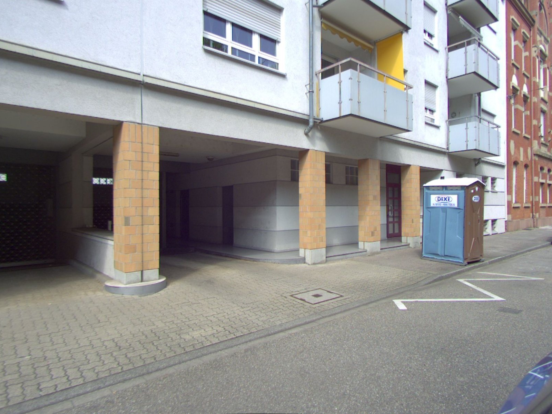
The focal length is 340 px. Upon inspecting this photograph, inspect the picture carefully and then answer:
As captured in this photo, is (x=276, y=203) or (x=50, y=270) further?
(x=276, y=203)

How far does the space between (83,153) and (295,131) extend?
5779mm

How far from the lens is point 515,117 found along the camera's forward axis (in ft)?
67.3

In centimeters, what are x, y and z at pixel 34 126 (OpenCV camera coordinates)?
(-517, -166, 714)

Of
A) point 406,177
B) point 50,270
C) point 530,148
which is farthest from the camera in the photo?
point 530,148

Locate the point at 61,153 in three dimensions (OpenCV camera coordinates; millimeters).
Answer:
(-6474, -1546, 10115)

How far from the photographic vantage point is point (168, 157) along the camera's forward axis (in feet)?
37.3

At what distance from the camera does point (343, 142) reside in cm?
945

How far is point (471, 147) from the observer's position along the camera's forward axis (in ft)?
43.5

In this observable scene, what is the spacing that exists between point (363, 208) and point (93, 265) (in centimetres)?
742

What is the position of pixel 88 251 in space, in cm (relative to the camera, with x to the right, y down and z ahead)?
(-425, 97, 763)

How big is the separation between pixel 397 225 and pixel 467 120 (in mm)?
5647

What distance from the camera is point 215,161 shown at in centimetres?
1206

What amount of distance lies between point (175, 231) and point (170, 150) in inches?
208

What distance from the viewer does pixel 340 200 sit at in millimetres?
11445

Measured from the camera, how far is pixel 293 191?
395 inches

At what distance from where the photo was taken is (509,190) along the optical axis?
1888 cm

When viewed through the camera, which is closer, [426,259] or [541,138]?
[426,259]

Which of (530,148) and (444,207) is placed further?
(530,148)

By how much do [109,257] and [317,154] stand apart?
209 inches

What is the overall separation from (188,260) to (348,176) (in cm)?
618

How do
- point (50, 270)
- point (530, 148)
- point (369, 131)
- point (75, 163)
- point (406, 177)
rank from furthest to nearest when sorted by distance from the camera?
1. point (530, 148)
2. point (406, 177)
3. point (369, 131)
4. point (75, 163)
5. point (50, 270)

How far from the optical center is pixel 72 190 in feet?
29.5
